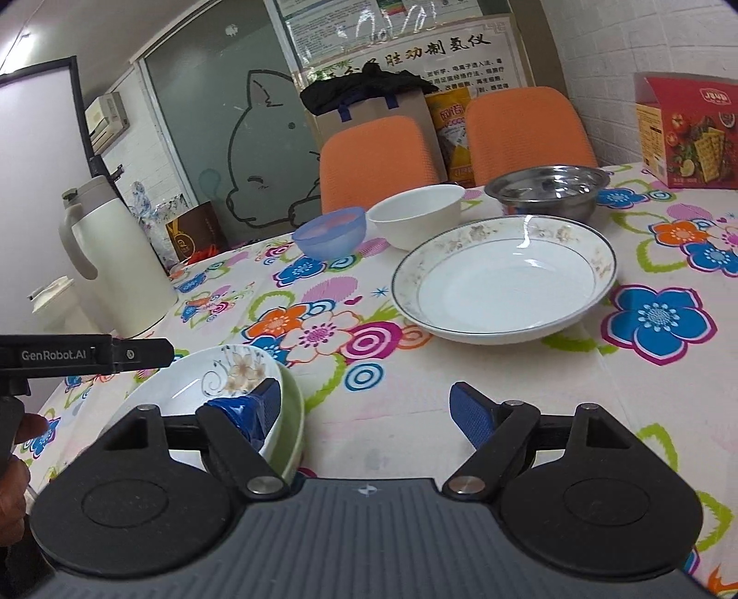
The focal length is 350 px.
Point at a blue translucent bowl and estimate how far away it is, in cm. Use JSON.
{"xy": [331, 236], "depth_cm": 39.0}
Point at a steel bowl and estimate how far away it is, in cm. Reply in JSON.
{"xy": [536, 190], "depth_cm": 35.4}
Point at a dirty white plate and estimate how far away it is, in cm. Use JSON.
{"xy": [506, 279], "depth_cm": 27.0}
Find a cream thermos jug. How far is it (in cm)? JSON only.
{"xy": [104, 240], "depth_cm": 38.9}
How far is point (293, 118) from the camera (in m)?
1.38
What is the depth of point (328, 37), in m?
1.11
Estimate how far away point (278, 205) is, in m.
1.64
